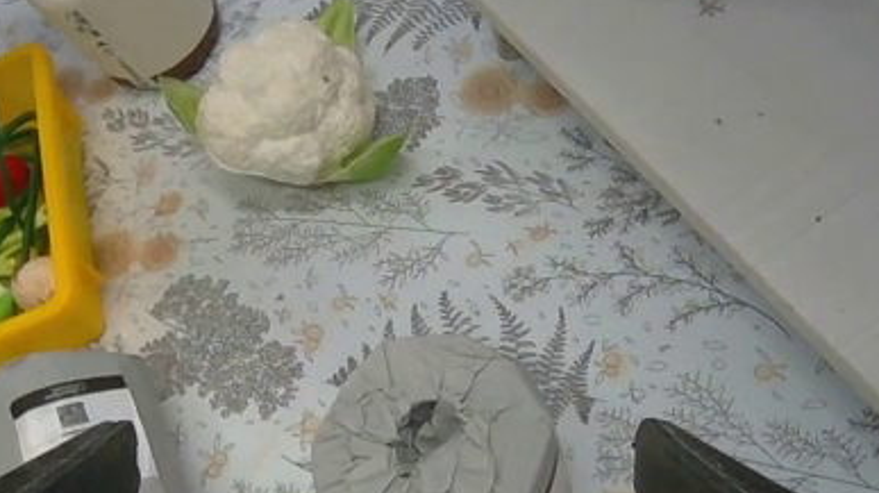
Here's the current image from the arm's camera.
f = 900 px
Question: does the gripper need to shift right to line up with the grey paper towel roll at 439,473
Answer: yes

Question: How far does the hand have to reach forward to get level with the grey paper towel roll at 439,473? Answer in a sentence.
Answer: The remaining forward travel before the fingers are even with the grey paper towel roll at 439,473 is 0.113 m.

